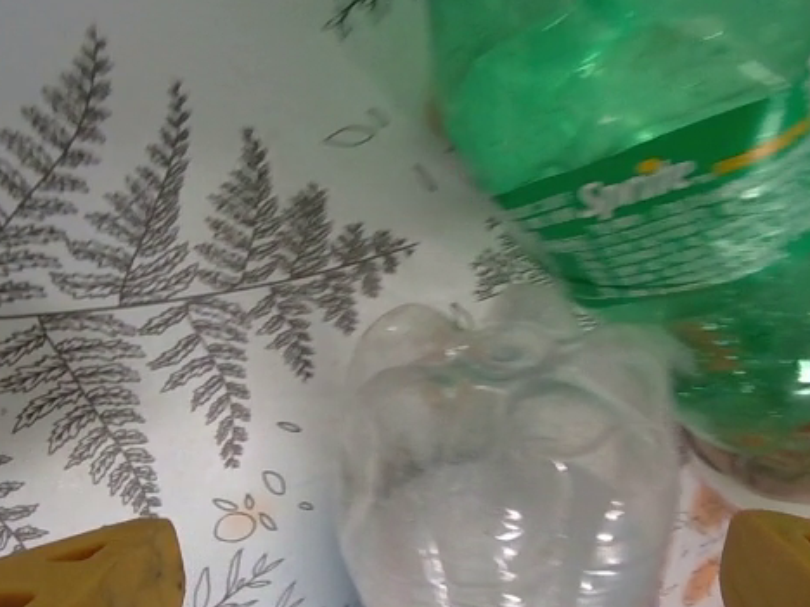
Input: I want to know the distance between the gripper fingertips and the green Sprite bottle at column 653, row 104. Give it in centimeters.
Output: 6.5cm.
